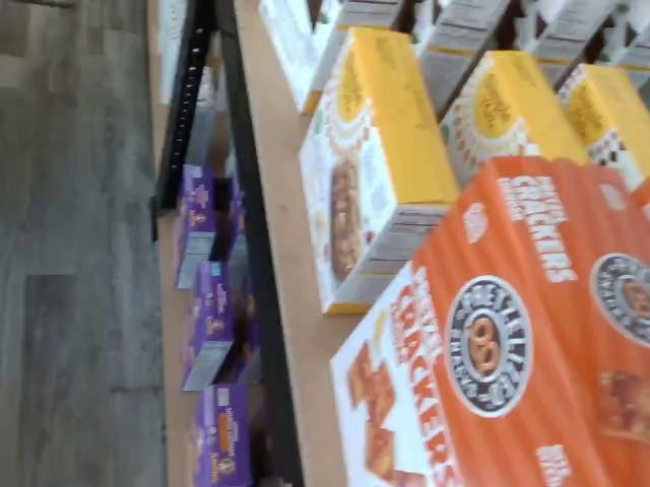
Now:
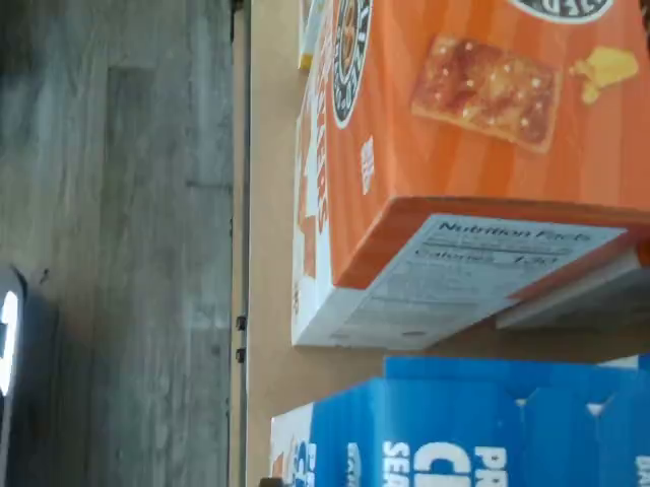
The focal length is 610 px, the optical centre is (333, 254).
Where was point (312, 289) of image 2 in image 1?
out of view
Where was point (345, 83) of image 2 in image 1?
[486, 382]
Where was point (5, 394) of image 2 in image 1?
out of view
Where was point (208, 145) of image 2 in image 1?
[133, 348]
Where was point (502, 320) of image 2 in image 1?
out of view
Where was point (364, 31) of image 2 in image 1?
[519, 355]
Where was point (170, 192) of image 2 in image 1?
[94, 401]
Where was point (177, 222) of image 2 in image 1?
[102, 433]
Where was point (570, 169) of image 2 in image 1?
out of view
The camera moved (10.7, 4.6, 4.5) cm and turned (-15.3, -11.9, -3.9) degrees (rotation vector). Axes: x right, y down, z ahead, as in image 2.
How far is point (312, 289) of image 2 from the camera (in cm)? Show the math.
In image 1: out of view, so can't triangulate
Depth ≈ 25.8 cm
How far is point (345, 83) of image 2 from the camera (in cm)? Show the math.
In image 1: (486, 382)
Lens distortion: small
Corrected for the turn = (486, 382) rotated by (15.3, 11.9, 3.9) degrees = (621, 235)
Shift in x = 621 − 345 = 276 px
Pixels from centre = 621 − 333 = 288 px
Depth = (focal length × move right − pixels from centre × move ahead) ÷ shift = (610 × 10.7 − 288 × 4.5) ÷ 276 = (6527 − 1296) ÷ 276 = 5231 ÷ 276 = 19.0 cm
